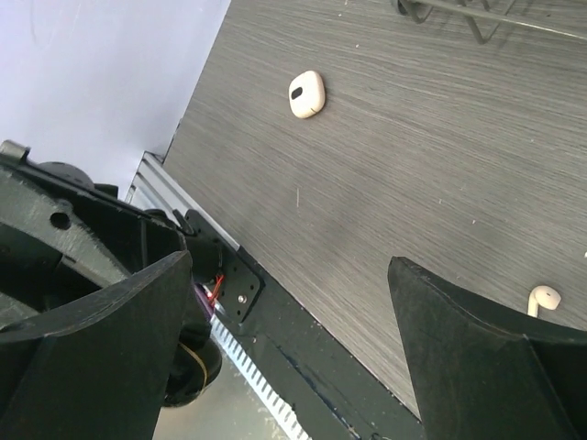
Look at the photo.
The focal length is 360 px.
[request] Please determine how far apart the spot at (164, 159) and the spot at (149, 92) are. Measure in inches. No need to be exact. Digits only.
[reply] 5
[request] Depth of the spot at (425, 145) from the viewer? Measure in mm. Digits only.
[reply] 343
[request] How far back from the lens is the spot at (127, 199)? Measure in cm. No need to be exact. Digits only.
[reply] 71
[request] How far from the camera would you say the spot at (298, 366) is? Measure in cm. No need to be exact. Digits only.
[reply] 40
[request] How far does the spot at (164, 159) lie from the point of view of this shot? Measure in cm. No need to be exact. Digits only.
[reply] 69
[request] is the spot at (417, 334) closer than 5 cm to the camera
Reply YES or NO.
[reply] NO
